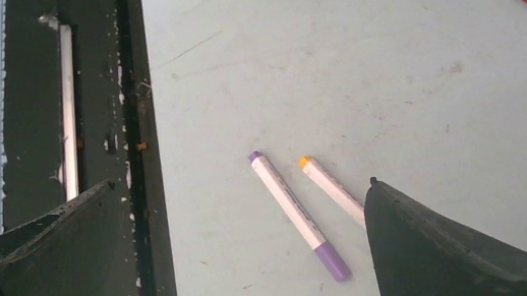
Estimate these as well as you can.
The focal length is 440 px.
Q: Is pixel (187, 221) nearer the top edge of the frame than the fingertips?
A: No.
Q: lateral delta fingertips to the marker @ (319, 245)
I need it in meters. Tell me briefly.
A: Close to 0.058m right.
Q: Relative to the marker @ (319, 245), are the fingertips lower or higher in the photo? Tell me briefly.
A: The fingertips are higher in the photo.
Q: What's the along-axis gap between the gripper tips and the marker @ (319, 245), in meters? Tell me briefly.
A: 0.068m.
